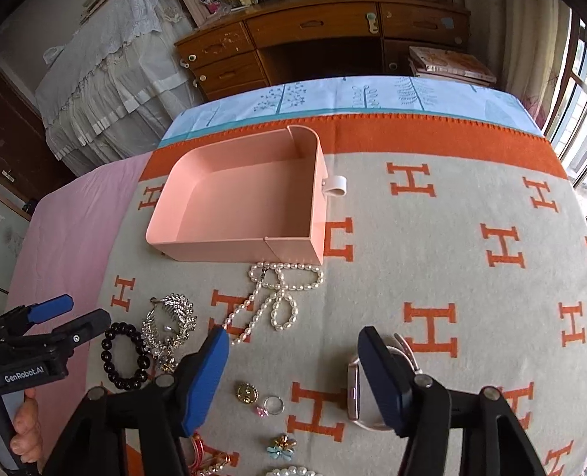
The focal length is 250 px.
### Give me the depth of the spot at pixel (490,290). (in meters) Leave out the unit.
0.162

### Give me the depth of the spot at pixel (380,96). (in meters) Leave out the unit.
0.309

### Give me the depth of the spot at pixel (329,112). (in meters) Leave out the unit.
0.313

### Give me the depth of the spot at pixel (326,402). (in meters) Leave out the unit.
0.160

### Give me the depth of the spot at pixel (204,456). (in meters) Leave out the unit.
0.155

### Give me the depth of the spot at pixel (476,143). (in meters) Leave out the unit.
0.232

